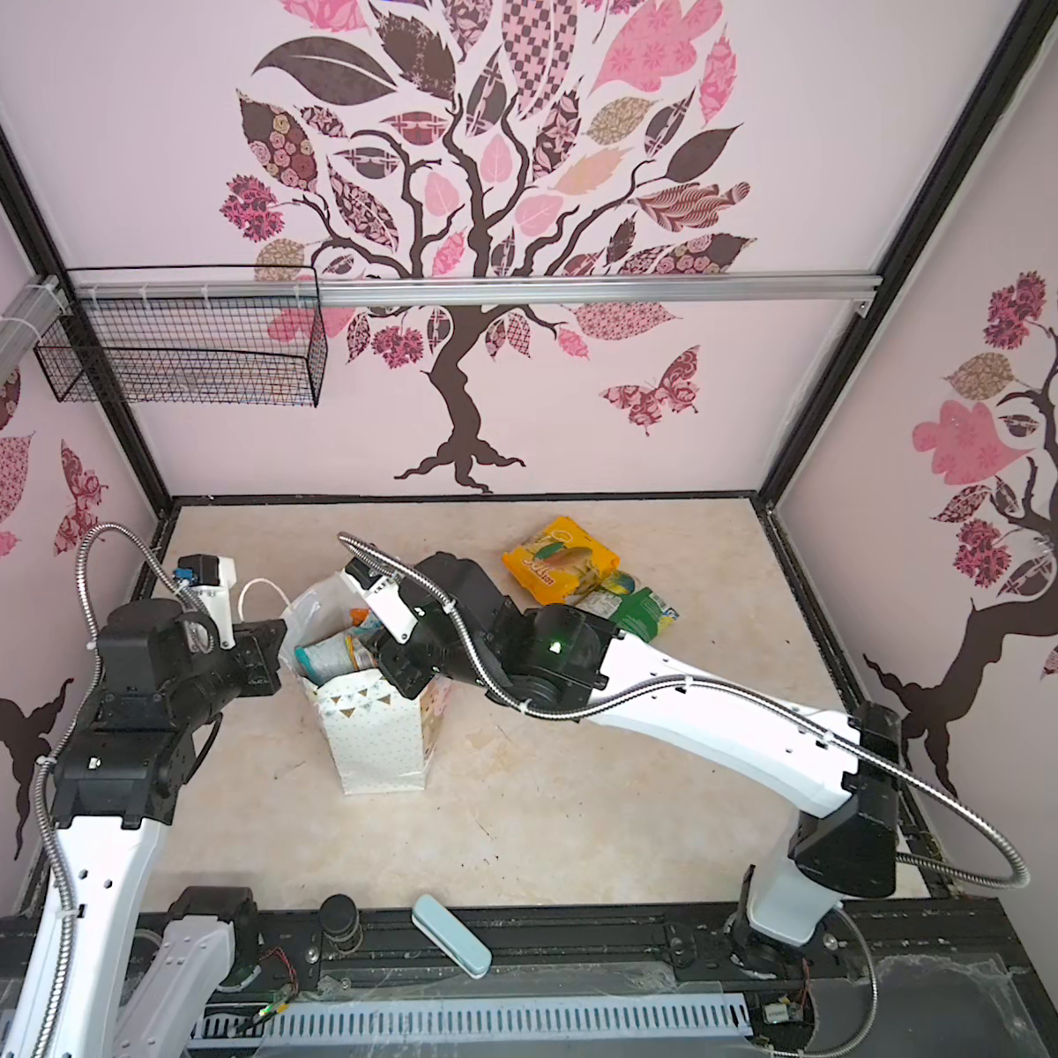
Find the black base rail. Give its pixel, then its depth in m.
(272, 964), 0.735 m
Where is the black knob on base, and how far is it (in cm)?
(339, 914), 68.7 cm
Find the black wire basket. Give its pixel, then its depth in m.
(256, 334), 0.964 m
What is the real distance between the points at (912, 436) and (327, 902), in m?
0.995
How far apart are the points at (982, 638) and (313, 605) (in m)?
0.841
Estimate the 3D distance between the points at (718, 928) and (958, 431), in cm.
70.0
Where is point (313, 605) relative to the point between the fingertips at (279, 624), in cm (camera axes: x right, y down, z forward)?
2.1, -1.5, 8.9
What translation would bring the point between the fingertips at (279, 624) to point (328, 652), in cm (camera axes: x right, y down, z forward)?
4.1, 4.3, 7.9
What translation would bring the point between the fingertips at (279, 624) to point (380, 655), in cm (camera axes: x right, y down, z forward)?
12.4, 1.6, -11.9
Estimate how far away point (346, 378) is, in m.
1.079
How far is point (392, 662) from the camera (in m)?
0.603
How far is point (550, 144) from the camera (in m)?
0.812
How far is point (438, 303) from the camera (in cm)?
98.9
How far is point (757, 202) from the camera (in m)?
0.875
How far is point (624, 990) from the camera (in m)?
0.731
